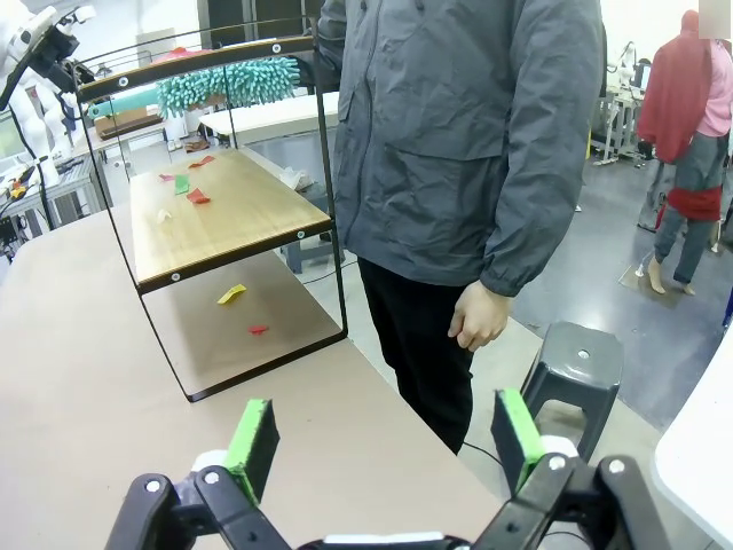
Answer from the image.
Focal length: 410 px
1. Quick one: depth of the spot at pixel (489, 199)?
567 mm
2. Depth to the spot at pixel (558, 305), please.
1853 mm
3. Which one is more distant from the lens: the spot at pixel (190, 306) or the spot at pixel (646, 217)?
the spot at pixel (646, 217)
4. What's the depth of the spot at pixel (310, 104) in this frame?
2031 mm
5. What depth does the camera see the spot at pixel (123, 299) at?
602 mm
6. distance from camera to the spot at pixel (278, 474)?
353 mm
